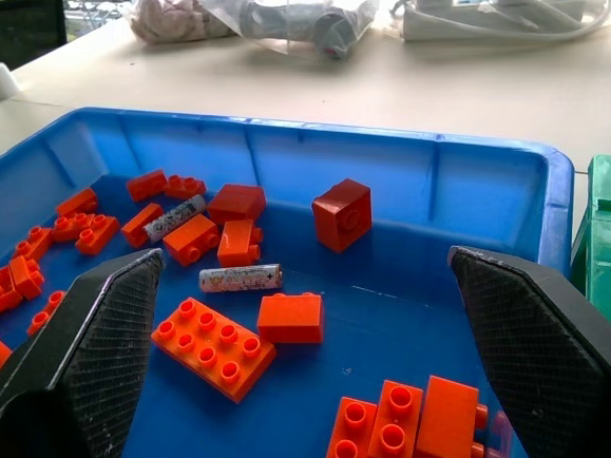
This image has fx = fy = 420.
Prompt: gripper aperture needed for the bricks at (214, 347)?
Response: around 2.9 cm

